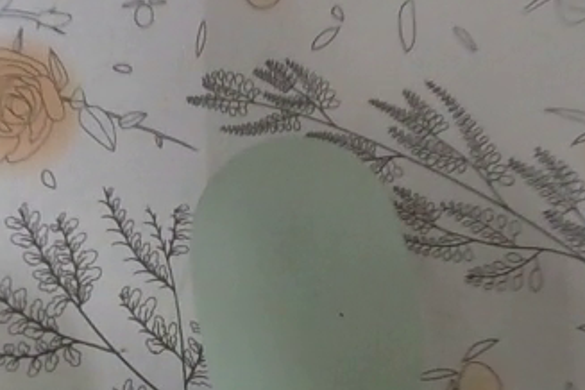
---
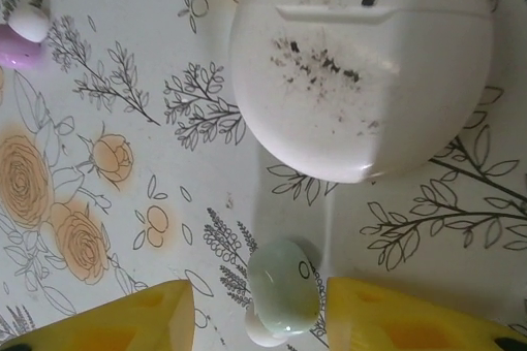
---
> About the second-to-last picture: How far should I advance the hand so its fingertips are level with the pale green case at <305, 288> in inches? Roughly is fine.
2 in.
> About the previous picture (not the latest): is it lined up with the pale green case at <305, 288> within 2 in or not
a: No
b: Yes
b
